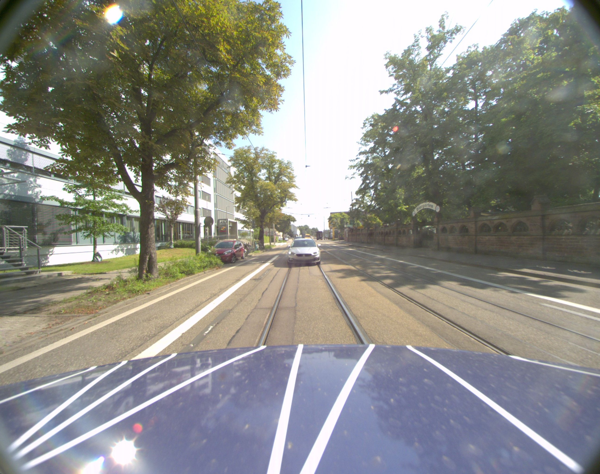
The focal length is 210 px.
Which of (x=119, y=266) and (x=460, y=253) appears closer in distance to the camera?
(x=119, y=266)

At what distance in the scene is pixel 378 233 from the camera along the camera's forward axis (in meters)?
29.6

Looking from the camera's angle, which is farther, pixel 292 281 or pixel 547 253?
pixel 547 253

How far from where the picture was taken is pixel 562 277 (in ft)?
22.5

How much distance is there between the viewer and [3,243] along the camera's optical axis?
37.4 feet

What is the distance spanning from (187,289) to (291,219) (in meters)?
58.2

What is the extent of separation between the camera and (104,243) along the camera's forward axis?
17.0 m

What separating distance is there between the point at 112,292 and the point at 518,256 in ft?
54.8

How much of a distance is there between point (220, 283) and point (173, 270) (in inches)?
77.3

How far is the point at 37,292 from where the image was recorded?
712 cm

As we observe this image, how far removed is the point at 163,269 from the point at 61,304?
9.51 ft

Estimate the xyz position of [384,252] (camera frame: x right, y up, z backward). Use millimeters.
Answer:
(7676, -1235, -19375)

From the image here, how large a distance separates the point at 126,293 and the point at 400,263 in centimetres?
1184

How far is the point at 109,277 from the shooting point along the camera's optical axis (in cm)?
977

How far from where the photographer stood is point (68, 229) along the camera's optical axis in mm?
14604

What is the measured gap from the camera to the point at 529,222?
9.61 meters

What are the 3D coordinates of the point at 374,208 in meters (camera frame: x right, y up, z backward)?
(12.28, 5.18, -35.41)

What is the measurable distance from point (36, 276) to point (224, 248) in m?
8.83

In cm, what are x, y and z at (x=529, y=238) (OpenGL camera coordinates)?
(1041, 2, -959)

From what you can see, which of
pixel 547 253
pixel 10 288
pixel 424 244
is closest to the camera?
pixel 10 288

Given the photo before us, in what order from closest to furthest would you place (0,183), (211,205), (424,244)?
(0,183) → (424,244) → (211,205)

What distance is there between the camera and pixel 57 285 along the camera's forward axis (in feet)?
27.4

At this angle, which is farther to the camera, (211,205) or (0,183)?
(211,205)
